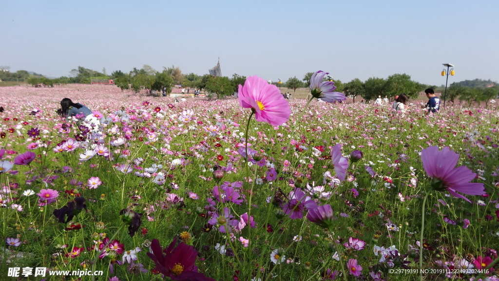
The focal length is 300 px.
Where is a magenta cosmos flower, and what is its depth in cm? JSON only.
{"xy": [177, 261], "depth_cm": 31.2}
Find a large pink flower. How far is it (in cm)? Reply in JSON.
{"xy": [450, 173], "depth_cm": 31.0}
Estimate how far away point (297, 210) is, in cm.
41.4
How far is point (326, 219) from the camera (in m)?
0.350
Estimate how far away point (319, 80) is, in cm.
41.3
